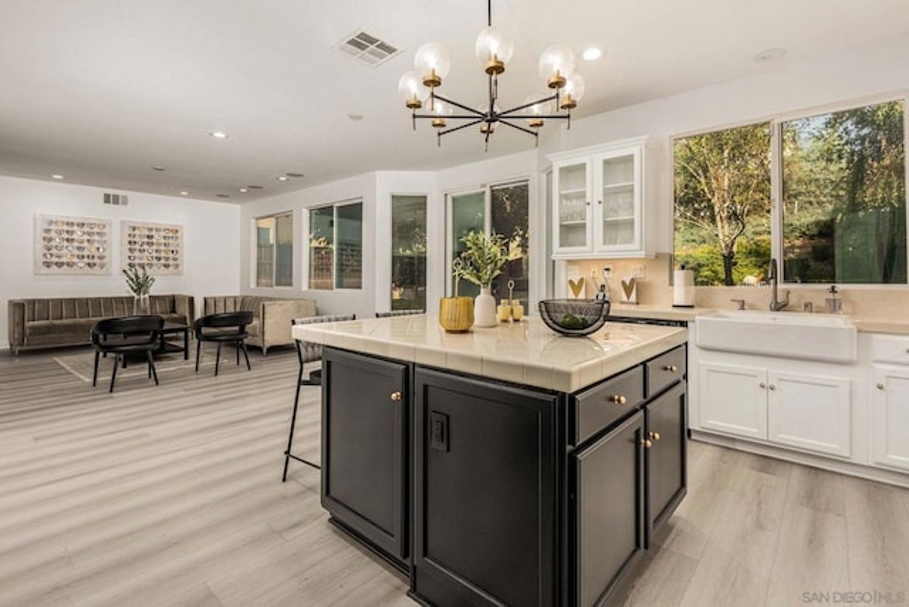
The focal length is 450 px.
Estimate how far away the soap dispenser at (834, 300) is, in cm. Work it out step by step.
Endpoints: (832, 284), (834, 313)
Real size ≈ 20.1 cm
Size in pixels = sqrt((834 - 832)^2 + (313 - 284)^2) = 29 px
Depth = focal length * real size / size in pixels = 450 * 20.1 / 29 = 311.9 cm
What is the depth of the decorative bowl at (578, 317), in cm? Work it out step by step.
Endpoints: (539, 313), (608, 313)
Real size ≈ 28.5 cm
Size in pixels = 608 - 539 = 69 px
Depth = focal length * real size / size in pixels = 450 * 28.5 / 69 = 185.9 cm
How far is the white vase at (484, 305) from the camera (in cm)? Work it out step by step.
Endpoints: (485, 287), (485, 328)
Real size ≈ 19.4 cm
Size in pixels = 328 - 287 = 41 px
Depth = focal length * real size / size in pixels = 450 * 19.4 / 41 = 212.9 cm
